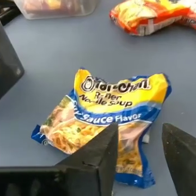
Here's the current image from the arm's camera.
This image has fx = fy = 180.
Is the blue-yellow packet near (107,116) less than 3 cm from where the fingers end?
No
